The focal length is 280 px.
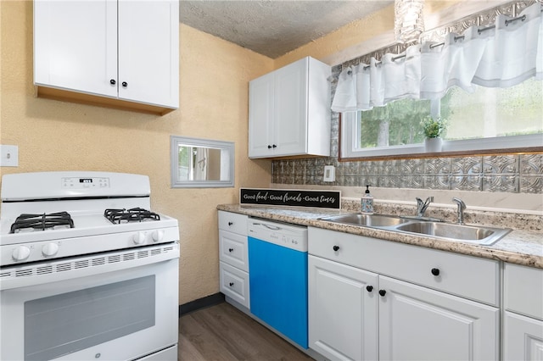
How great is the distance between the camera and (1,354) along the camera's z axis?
1105 millimetres

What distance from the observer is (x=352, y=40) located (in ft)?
7.14

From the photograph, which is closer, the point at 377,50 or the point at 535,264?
the point at 535,264

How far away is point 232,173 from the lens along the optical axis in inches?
100.0

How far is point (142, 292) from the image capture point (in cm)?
144

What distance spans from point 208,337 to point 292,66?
210 centimetres

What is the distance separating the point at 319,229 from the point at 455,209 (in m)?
0.78

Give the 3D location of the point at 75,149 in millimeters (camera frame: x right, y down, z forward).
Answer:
(-1260, -199, 1775)

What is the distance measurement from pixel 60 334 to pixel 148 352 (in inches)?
17.0

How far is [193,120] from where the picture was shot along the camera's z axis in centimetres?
229

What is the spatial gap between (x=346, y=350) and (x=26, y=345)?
4.80ft

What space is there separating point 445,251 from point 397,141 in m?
1.07

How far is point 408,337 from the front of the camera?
3.99 ft

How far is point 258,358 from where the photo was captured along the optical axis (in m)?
1.69

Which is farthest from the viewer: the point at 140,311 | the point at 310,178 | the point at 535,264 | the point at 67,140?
the point at 310,178

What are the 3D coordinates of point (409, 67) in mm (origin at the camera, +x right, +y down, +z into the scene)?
(871, -716, 1749)

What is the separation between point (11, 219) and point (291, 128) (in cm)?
182

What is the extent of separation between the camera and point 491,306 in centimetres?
99

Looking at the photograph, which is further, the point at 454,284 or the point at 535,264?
the point at 454,284

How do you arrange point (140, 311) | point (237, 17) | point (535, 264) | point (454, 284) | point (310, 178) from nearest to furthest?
1. point (535, 264)
2. point (454, 284)
3. point (140, 311)
4. point (237, 17)
5. point (310, 178)

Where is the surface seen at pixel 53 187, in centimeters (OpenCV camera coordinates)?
(-128, 4, 163)

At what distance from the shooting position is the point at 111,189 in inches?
71.0
